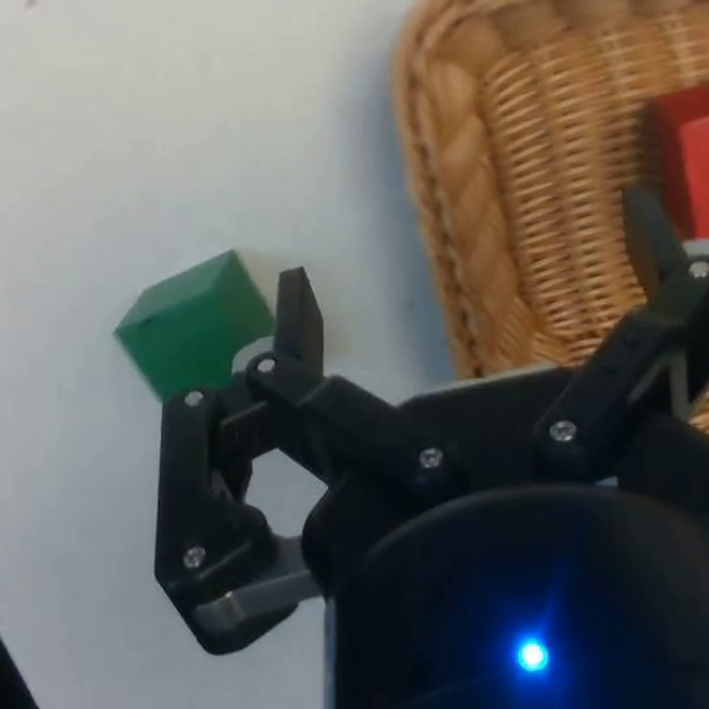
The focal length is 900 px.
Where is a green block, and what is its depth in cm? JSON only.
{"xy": [182, 333], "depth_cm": 38.0}
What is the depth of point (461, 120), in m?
0.341
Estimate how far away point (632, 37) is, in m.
0.346
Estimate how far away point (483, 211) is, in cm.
36.1
